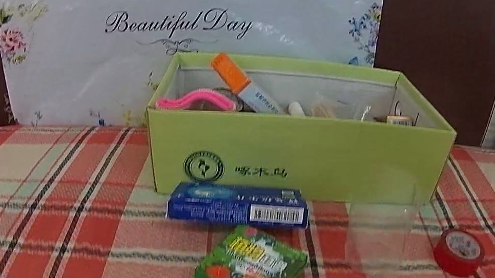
Q: To find the red tape roll in a copy of this photo flipped top-to-bottom, should you look on the right or left?
A: right
Q: If the arm reached for the image centre instead of the red tape roll, which way would it need to shift to reach the red tape roll, left or right?
A: right
